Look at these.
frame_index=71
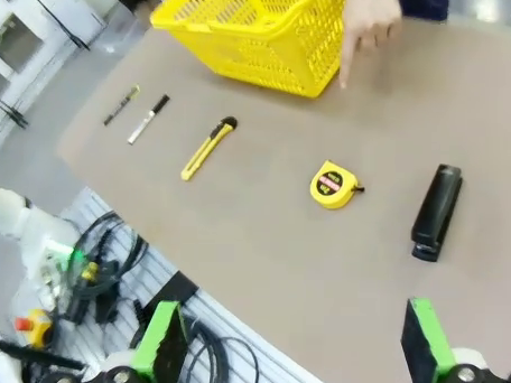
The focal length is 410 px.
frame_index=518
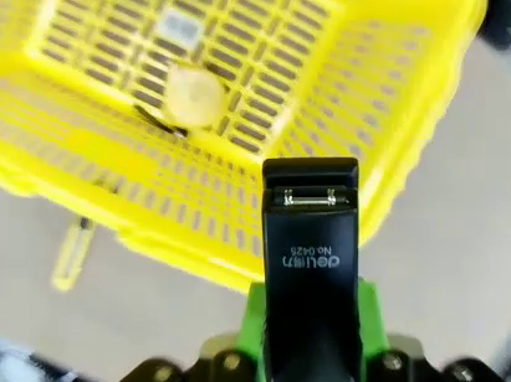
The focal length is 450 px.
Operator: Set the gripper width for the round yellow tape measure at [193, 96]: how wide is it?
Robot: 5.8 cm
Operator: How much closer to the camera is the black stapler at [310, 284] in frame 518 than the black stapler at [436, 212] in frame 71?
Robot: 32.6 cm
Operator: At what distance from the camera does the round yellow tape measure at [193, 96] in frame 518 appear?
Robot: 40.2 cm
